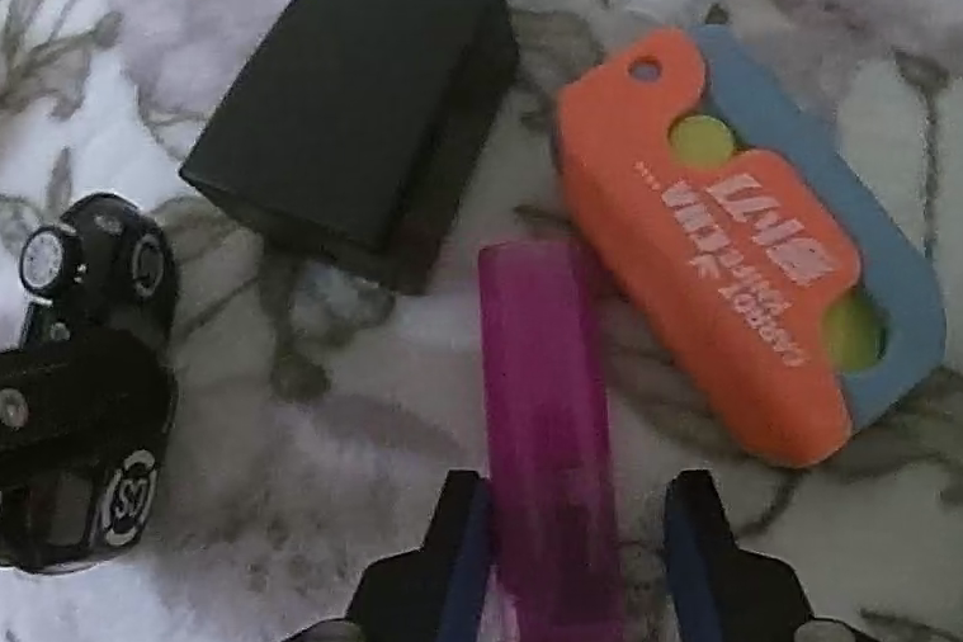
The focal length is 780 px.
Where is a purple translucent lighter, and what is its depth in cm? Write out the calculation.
Location: (556, 475)
Edge pixels: (491, 490), (612, 480)
Apparent size = √((612 - 491)² + (490 - 480)²) = 121 px
True size ≈ 1.9 cm
Depth = focal length · true size / apparent size = 780 · 1.9 / 121 = 12.2 cm
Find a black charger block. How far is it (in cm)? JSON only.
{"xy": [359, 119], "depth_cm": 11.7}
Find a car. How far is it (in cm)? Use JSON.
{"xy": [126, 258], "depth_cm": 12.4}
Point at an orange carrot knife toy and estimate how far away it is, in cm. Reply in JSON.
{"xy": [740, 259], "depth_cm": 11.2}
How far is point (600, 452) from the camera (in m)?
0.12
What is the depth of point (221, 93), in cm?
15.4
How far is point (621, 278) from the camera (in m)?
0.12
